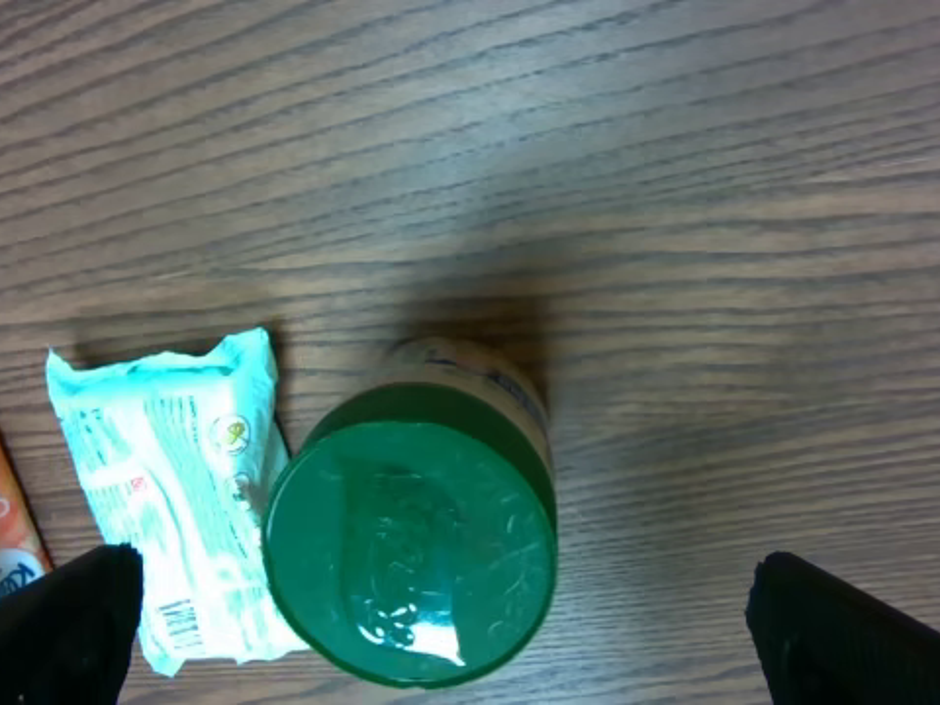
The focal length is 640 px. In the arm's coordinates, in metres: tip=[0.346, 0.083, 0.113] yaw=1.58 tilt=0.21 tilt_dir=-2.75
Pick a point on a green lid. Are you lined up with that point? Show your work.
Green lid: at (410, 535)
Where the gripper would land: (465, 482)
Gap right in the picture ≈ -0.011 m
Gap up in the picture ≈ -0.012 m
Picture right, in the arm's axes = (cos(yaw), sin(yaw)) = (cos(1.58), sin(1.58)) = (-0.009, 1.000)
Picture up, in the arm's axes = (-sin(yaw), cos(yaw)) = (-1.000, -0.009)
Move = gap right × picture right + gap up × picture up = -0.011 × (-0.009, 1.000) + (-0.012) × (-1.000, -0.009) = (0.012, -0.011) m
New position = tip + move = (0.346, 0.083) + (0.012, -0.011) = (0.358, 0.072) m
Length of the move = √(0.012² + (-0.011)²) = 0.016 m
Lined up (within 0.02 m)? 0.016 < 0.02, so yes
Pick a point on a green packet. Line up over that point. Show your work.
Green packet: at (167, 414)
Where the gripper would land: (465, 482)
Gap right in the picture ≈ -0.097 m
Gap up in the picture ≈ -0.009 m (measured parallel to the ground, though from here the point appears above the landing spot)
Picture right, in the arm's axes = (cos(yaw), sin(yaw)) = (cos(1.58), sin(1.58)) = (-0.009, 1.000)
Picture up, in the arm's axes = (-sin(yaw), cos(yaw)) = (-1.000, -0.009)
Move = gap right × picture right + gap up × picture up = -0.097 × (-0.009, 1.000) + (-0.009) × (-1.000, -0.009) = (0.010, -0.097) m
New position = tip + move = (0.346, 0.083) + (0.010, -0.097) = (0.356, -0.014) m
Length of the move = √(0.010² + (-0.097)²) = 0.098 m
Lined up before moving (within 0.02 m)? 0.098 ≥ 0.02, so no
